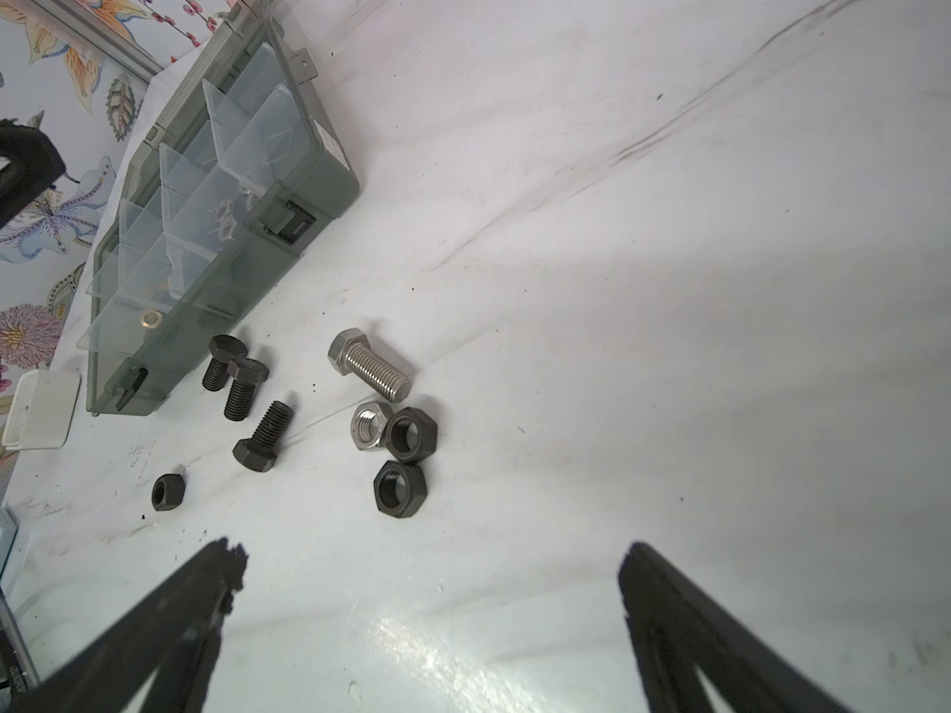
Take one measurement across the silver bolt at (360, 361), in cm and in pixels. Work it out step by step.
Actual size ≈ 5.2 cm
Opposite edges: (336, 337), (401, 402)
Apparent size = √((401 - 336)² + (402 - 337)²) = 92 px
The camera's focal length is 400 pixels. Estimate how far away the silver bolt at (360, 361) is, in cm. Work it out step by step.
Distance from the camera = focal length × actual size / apparent size = 400 × 5.2 / 92 = 22.6 cm
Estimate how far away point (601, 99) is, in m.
0.20
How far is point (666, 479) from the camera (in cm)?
14.7
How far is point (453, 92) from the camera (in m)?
0.26
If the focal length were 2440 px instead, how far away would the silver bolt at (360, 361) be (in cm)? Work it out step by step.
Distance from the camera = focal length × actual size / apparent size = 2440 × 5.2 / 92 = 137.9 cm
